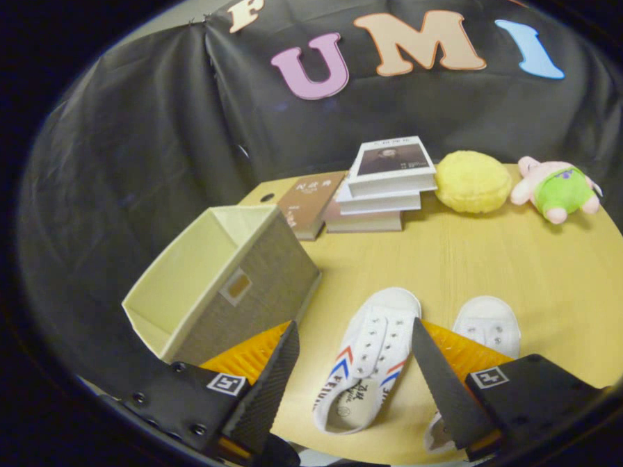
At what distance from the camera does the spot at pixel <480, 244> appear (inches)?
about 12.4 in
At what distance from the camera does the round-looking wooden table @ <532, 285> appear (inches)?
about 8.2 in
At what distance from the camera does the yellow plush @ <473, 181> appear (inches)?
about 13.1 in
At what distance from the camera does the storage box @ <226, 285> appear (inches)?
about 9.5 in
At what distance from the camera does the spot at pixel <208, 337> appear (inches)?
about 8.4 in
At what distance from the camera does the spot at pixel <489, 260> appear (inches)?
about 11.2 in
